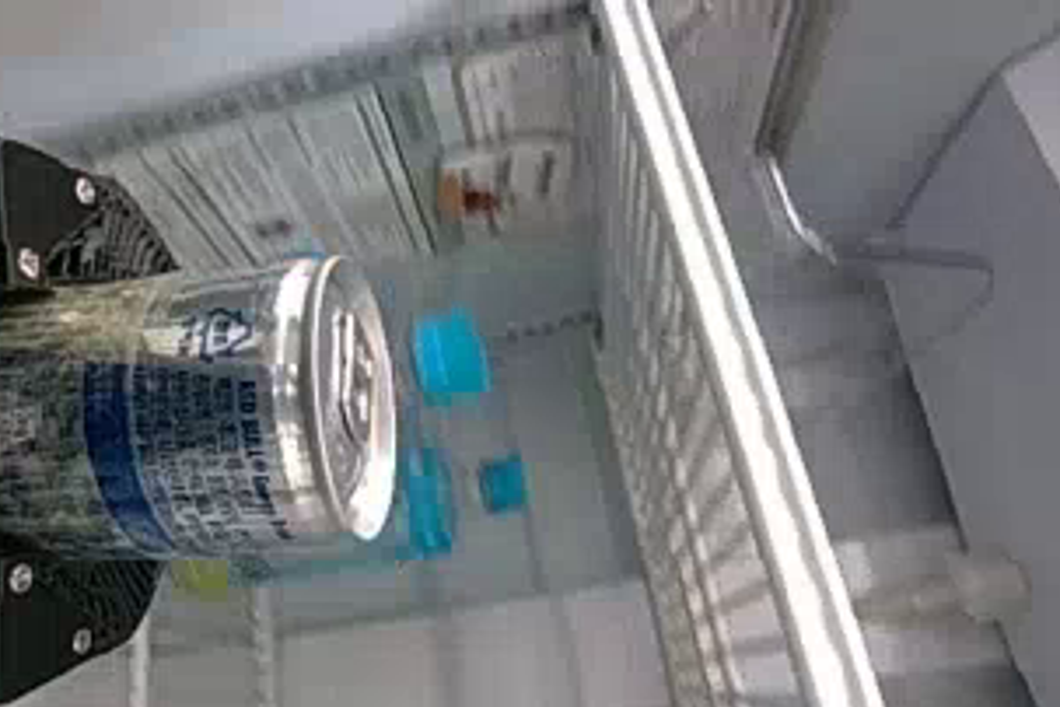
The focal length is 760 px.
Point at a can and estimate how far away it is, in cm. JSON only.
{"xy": [148, 418], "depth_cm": 12.5}
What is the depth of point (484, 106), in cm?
35.1
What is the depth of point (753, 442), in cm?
19.8
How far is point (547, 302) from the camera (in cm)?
53.2
